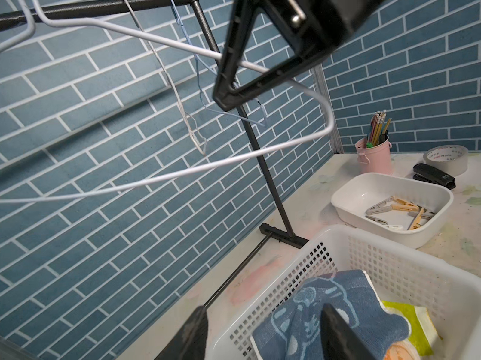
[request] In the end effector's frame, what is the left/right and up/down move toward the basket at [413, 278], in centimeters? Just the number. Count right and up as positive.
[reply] (+23.3, -16.4)
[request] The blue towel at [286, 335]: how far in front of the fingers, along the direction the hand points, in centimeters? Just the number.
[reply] 12.1
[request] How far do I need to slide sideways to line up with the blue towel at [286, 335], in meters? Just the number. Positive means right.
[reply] +0.036
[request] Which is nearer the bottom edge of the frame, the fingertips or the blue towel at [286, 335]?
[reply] the blue towel at [286, 335]
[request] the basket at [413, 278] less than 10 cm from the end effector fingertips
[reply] no
